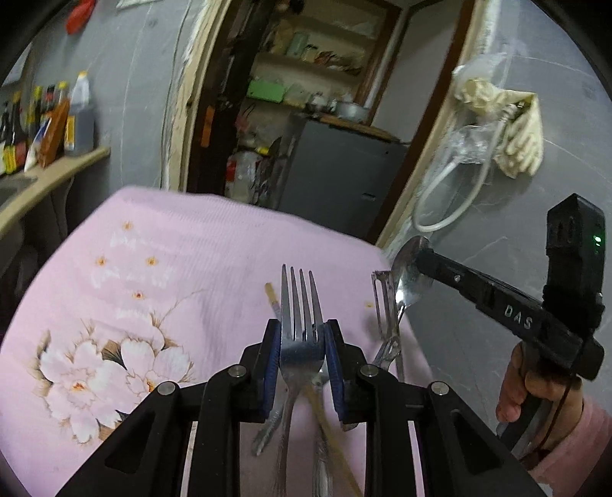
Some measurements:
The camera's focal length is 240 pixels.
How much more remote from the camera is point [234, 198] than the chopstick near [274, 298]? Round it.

Approx. 123cm.

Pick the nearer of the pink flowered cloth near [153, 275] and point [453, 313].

The pink flowered cloth near [153, 275].

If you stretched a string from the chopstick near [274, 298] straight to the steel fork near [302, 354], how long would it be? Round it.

Approx. 14cm.

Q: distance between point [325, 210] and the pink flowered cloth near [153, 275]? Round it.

Approx. 92cm.

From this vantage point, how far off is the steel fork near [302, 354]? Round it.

Approx. 12cm.

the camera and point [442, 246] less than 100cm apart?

Yes.

